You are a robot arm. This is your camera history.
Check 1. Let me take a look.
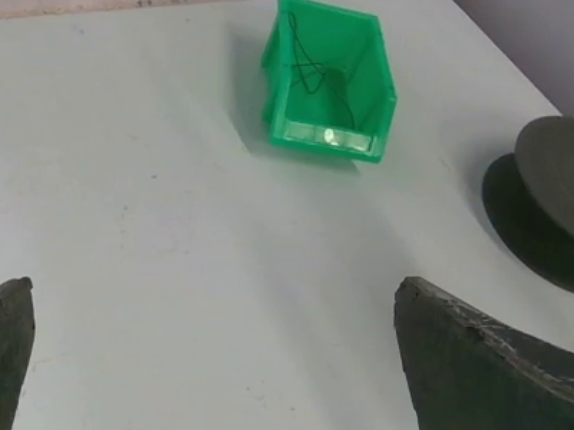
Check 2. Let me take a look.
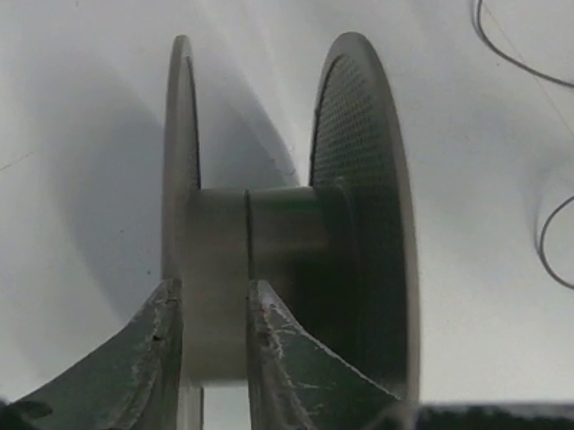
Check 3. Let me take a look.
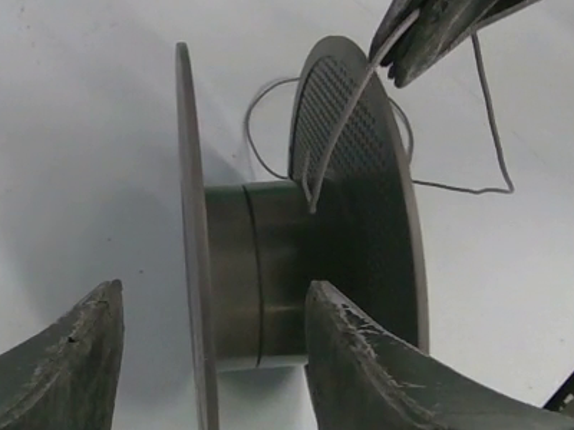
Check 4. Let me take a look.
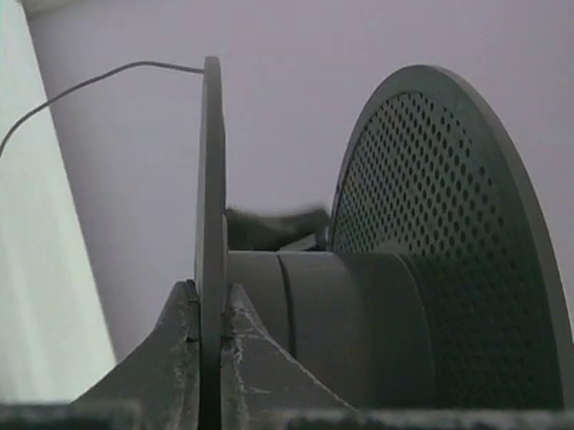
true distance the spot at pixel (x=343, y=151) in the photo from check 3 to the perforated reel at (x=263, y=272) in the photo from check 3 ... 61mm
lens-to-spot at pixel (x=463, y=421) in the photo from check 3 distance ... 67mm
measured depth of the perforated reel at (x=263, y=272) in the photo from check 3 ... 256mm
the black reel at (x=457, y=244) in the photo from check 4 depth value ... 156mm
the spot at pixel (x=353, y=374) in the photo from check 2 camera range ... 88mm
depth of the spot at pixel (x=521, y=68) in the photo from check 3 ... 458mm
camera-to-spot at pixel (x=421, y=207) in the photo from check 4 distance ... 178mm
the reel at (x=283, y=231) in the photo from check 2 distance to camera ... 224mm
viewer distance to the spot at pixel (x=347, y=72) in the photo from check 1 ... 745mm
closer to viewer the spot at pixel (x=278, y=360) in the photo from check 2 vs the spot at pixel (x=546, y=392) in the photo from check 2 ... the spot at pixel (x=278, y=360) in the photo from check 2
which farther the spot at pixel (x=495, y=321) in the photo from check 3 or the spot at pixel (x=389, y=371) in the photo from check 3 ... the spot at pixel (x=495, y=321) in the photo from check 3
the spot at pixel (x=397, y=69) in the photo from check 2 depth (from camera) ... 372mm
